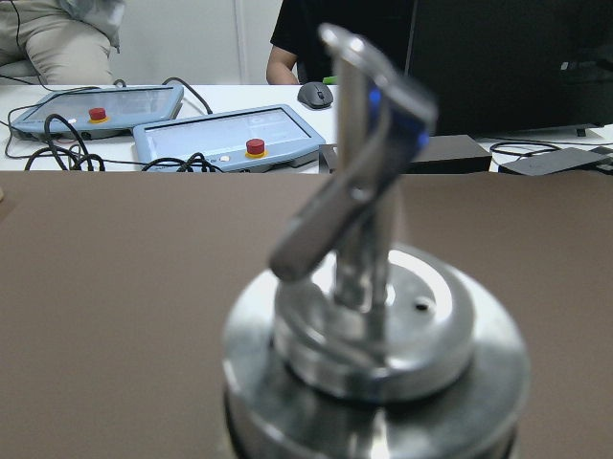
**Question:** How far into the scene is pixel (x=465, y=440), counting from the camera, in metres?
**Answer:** The depth is 0.131 metres.

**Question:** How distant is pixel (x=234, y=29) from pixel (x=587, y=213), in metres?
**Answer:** About 2.088 metres apart.

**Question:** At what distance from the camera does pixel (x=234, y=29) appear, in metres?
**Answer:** That's 2.160 metres.

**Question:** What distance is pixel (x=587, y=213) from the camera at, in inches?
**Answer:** Roughly 16.2 inches from the viewpoint.

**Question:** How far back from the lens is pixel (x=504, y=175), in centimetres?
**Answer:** About 47.3 centimetres.

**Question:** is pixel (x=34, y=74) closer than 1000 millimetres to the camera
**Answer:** no

